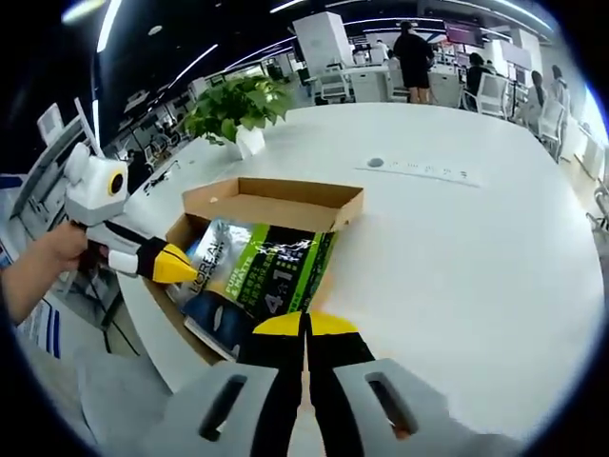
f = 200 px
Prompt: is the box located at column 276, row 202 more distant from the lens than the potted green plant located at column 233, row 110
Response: no

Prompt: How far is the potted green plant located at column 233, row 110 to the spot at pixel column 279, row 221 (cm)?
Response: Close to 44.1 centimeters.

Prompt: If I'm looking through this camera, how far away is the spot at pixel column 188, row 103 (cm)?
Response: 463.9 centimeters, roughly.

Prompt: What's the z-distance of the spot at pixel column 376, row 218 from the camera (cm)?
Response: 31.9 centimeters or so.

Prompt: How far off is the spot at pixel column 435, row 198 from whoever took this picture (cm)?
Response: About 30.8 centimeters.

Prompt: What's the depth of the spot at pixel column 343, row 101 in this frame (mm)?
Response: The spot at pixel column 343, row 101 sits about 2735 millimeters away.

